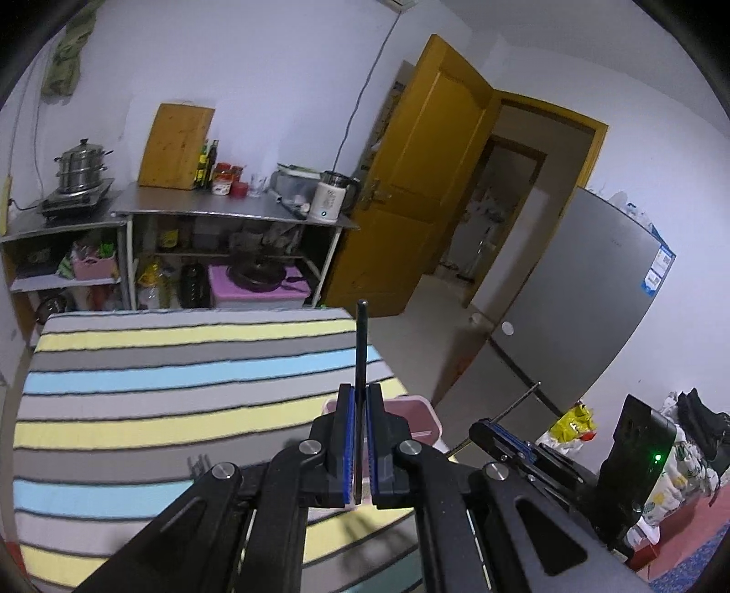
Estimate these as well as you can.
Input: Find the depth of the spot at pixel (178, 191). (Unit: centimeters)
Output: Roughly 104.1 cm.
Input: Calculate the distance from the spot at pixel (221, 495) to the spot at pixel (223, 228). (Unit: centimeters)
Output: Roughly 155.3 cm.
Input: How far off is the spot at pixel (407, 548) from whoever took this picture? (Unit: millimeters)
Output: Roughly 297 mm.
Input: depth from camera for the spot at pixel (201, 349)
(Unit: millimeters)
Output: Roughly 461 mm.
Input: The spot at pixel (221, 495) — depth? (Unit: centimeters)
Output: Roughly 5.6 cm.
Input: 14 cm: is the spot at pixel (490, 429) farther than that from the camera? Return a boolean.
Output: True
